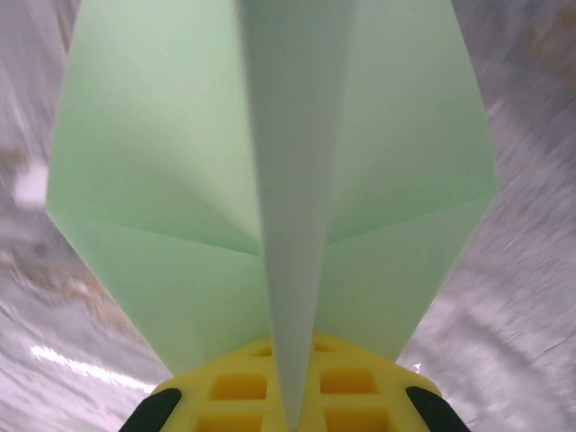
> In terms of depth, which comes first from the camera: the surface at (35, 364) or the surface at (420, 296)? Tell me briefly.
The surface at (420, 296) is closer to the camera.
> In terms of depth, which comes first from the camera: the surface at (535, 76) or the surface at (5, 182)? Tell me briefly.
The surface at (535, 76) is closer to the camera.
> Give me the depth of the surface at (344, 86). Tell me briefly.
I'd estimate 92 millimeters.
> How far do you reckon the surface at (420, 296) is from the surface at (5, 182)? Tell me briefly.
That's roughly 143 millimeters.
